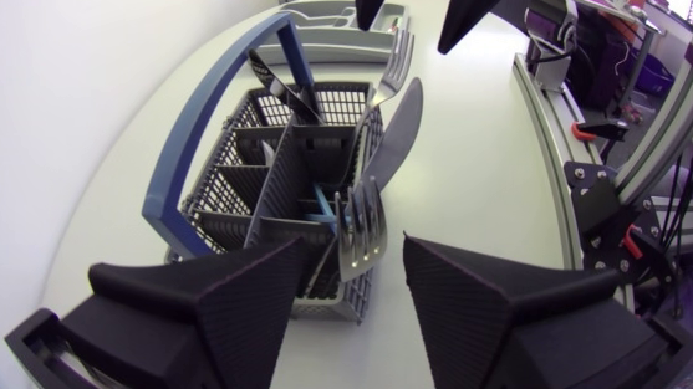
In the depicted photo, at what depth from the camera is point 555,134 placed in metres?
0.30

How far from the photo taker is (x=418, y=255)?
0.304ft

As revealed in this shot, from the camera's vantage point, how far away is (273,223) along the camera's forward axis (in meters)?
0.21

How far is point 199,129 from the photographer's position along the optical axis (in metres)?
0.12

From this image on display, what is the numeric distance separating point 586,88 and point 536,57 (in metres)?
1.53

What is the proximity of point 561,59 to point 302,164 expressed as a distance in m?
0.42

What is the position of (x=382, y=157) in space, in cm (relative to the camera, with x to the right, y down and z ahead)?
(2.0, -2.1, 15.6)

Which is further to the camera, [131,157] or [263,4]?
[263,4]

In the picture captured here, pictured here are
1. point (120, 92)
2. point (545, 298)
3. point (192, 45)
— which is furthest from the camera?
point (192, 45)

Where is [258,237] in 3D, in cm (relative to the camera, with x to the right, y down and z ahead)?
(-6.8, 3.4, 20.8)

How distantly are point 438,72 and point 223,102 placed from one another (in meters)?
0.42

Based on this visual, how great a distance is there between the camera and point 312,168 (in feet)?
1.00

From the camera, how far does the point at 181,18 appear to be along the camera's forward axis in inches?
25.30

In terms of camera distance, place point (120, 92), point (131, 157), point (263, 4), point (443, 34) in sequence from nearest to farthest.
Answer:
point (443, 34)
point (131, 157)
point (120, 92)
point (263, 4)

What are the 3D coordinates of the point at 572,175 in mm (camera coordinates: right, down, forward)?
(269, -15, 256)

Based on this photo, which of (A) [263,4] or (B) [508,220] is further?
(A) [263,4]

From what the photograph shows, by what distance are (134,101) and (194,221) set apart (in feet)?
2.01

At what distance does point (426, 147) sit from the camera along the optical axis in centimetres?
36.8

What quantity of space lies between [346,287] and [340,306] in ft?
0.04

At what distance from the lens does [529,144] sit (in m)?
0.34

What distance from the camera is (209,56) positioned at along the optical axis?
66.4 cm

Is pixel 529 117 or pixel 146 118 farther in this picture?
pixel 146 118

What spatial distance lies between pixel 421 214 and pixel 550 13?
0.36 metres
